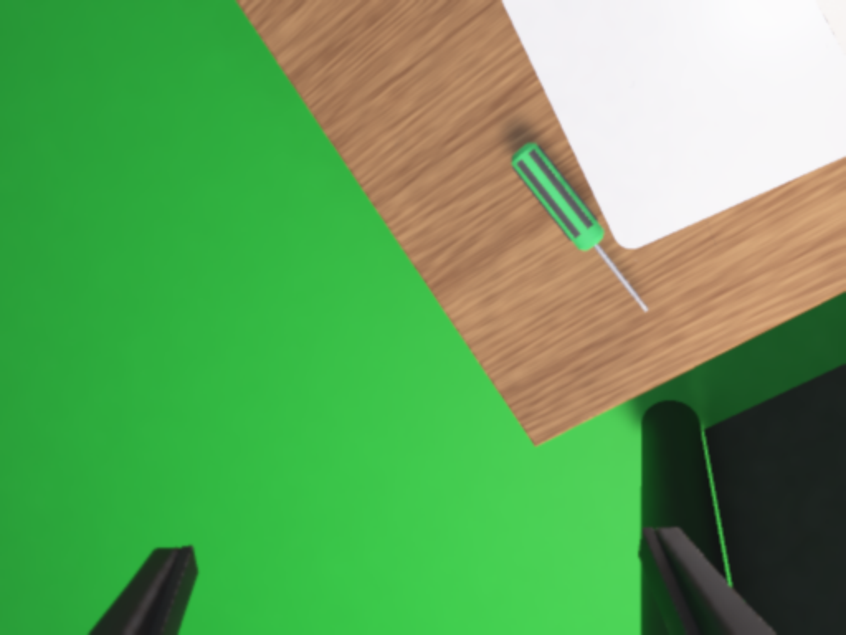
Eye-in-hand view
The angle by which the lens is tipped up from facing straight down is 23 deg.
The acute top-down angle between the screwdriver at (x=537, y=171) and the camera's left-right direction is 49 deg.
